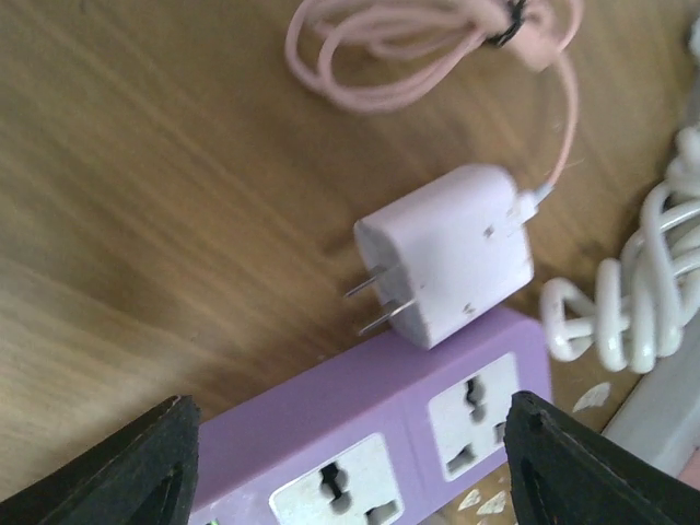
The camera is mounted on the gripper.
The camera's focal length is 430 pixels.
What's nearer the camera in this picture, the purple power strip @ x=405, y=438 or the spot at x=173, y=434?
spot at x=173, y=434
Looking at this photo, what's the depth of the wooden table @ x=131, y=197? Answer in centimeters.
10.6
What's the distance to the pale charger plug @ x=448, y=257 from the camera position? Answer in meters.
0.119
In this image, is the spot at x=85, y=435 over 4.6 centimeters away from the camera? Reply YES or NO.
YES
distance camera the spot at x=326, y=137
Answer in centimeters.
12.4
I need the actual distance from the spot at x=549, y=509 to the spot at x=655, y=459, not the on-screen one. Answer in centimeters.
16.9
